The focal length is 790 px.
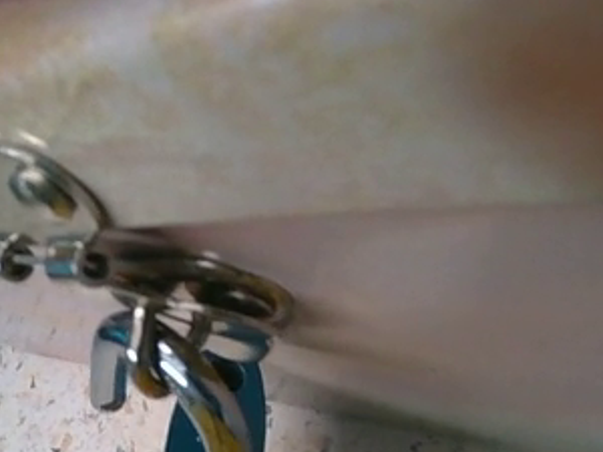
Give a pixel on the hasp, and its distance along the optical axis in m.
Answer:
(145, 274), 0.071 m

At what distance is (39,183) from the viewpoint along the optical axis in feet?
0.193

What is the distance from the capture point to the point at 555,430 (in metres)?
0.090

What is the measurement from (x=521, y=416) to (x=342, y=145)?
0.054 meters

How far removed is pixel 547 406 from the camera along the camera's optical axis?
0.083m

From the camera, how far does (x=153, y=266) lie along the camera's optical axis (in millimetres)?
72

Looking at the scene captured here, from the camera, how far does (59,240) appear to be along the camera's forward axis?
69 millimetres

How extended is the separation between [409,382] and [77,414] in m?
0.090

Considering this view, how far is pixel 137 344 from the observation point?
0.074 meters

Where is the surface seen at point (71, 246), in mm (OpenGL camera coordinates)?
(-21, -2, -68)

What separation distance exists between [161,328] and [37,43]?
0.034 meters

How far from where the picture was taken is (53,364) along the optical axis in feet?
0.555

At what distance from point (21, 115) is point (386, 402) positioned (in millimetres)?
67

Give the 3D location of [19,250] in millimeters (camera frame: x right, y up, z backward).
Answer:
(-26, -2, -71)

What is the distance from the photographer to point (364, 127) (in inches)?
1.77
